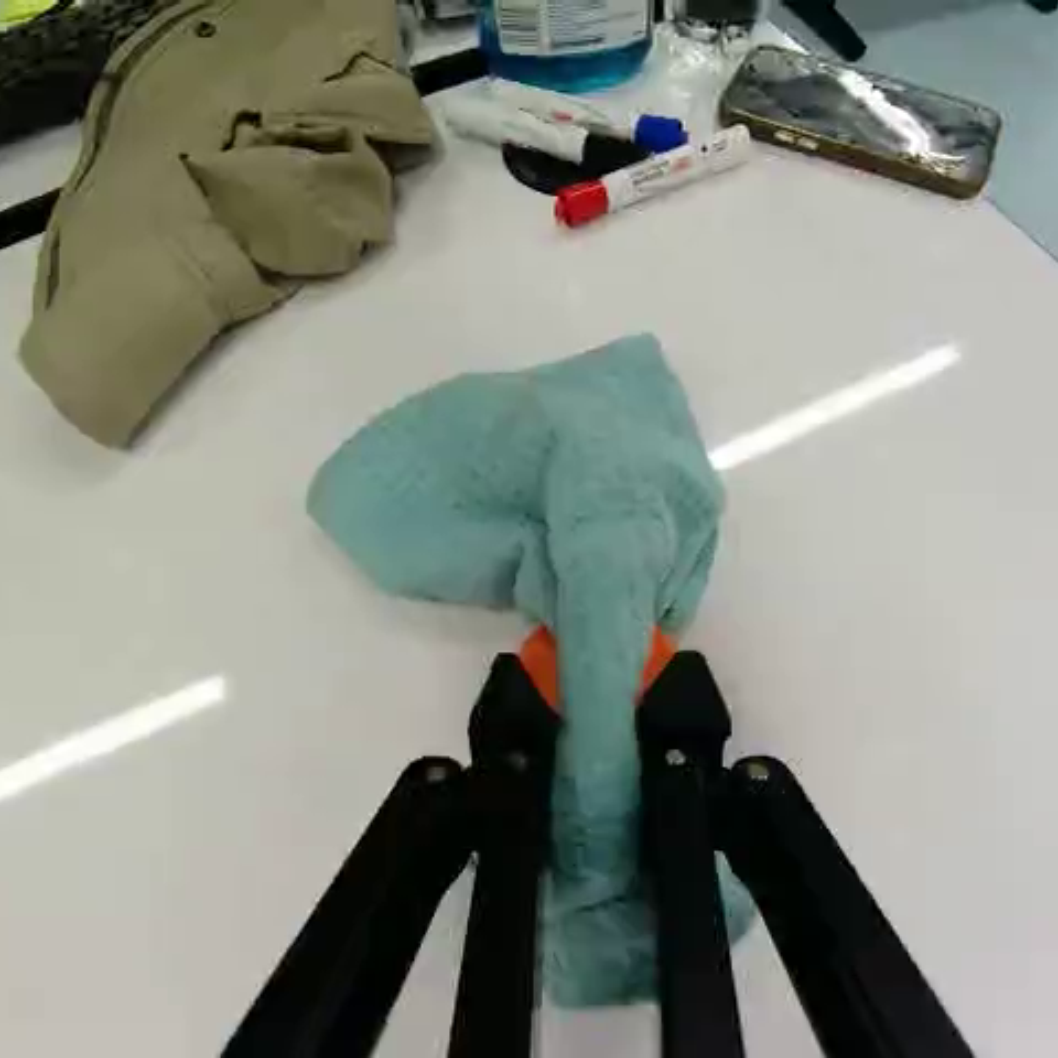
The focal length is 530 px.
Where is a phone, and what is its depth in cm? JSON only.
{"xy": [810, 104], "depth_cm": 31.4}
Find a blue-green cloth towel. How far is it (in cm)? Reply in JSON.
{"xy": [552, 490], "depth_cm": 15.0}
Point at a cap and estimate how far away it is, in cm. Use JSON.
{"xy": [580, 203], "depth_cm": 28.3}
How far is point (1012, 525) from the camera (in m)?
0.226
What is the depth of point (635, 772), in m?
0.116
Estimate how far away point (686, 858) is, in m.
0.102
